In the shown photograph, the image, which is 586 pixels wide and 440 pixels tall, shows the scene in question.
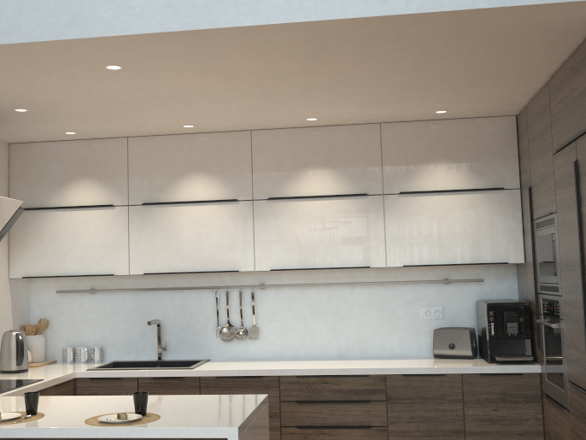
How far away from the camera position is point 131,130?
16.2 feet

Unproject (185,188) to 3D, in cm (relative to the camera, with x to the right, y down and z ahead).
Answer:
(-72, -21, 509)

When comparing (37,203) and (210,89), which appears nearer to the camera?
(210,89)

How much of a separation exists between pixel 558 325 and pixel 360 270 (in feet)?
5.08

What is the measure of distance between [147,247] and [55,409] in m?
1.85

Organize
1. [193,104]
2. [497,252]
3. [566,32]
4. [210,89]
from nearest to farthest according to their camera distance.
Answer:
[566,32] < [210,89] < [193,104] < [497,252]

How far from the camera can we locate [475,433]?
4.52m

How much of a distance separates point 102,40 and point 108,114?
140 centimetres

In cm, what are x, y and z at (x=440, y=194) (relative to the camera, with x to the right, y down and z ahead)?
(95, -17, 491)

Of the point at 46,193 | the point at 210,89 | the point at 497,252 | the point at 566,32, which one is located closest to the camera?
the point at 566,32

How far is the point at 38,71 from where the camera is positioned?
11.5 feet

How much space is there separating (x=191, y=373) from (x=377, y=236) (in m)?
1.47

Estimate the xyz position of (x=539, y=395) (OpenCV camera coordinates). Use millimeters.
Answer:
(1441, 1024, 4497)

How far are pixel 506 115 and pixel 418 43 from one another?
182 centimetres

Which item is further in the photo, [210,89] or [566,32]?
[210,89]

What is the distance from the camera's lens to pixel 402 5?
2912 millimetres

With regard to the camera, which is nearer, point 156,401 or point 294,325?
point 156,401

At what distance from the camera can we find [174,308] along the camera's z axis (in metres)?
5.37

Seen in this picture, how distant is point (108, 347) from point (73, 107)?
6.35ft

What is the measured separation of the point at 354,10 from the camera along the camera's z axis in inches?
115

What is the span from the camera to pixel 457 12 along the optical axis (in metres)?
2.91

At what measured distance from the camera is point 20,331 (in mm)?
4853

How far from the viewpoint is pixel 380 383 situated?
15.1ft
